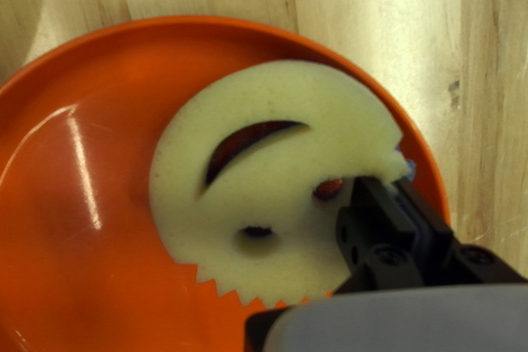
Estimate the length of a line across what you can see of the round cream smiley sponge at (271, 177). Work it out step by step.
True span: about 9.8 cm
Endpoints: (209, 280), (338, 69)
Span in pixels = sqrt((338 - 209)^2 + (280 - 69)^2) = 247 px
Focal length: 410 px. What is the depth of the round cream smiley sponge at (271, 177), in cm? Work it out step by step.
Distance = focal length * true span / span in pixels = 410 * 9.8 / 247 = 16.3 cm
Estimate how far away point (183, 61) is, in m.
0.18
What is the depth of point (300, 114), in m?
0.14
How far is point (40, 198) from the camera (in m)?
0.20
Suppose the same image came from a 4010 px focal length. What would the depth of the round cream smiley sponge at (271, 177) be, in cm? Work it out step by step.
Distance = focal length * true span / span in pixels = 4010 * 9.8 / 247 = 159.1 cm
